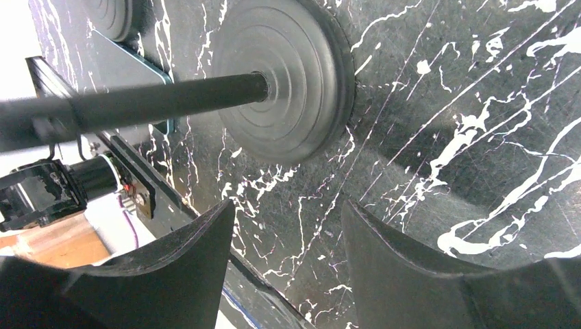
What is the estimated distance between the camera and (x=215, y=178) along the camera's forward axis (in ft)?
1.011

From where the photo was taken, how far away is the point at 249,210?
0.953ft

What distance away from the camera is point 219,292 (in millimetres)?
117

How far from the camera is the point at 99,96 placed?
11.9cm

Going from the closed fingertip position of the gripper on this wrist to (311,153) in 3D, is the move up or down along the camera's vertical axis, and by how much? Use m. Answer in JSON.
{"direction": "up", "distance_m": 0.029}

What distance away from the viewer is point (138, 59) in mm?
305

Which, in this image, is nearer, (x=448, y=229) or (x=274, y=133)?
(x=448, y=229)

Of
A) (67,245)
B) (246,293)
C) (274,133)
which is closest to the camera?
(274,133)

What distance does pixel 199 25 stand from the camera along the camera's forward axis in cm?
23.8

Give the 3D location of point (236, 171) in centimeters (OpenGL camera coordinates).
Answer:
(-5.2, -0.3, -28.1)

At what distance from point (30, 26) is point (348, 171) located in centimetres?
63.1

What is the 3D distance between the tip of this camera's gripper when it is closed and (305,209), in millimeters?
92

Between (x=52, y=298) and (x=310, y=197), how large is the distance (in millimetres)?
198

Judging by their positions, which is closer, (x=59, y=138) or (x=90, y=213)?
(x=59, y=138)

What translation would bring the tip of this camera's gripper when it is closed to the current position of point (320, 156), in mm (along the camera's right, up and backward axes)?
(23, 28, -60)

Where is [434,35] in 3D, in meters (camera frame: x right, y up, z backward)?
(0.068, 0.063, -0.139)

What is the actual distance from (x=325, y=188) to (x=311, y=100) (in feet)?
0.221

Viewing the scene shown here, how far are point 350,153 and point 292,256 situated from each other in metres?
0.127

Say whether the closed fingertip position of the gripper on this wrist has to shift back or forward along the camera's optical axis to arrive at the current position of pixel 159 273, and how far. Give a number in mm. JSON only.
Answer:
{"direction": "back", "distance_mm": 86}

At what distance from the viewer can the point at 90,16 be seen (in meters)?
0.308

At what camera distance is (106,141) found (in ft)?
1.578

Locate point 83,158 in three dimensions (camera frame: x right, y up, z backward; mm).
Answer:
(-361, 16, -509)

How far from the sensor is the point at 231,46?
0.703 feet

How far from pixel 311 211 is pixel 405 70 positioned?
12.6 cm

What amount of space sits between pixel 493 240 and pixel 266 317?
0.282 metres

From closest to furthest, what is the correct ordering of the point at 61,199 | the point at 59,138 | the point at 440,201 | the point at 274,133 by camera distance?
1. the point at 59,138
2. the point at 440,201
3. the point at 274,133
4. the point at 61,199

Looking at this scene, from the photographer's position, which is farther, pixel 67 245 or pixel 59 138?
pixel 67 245
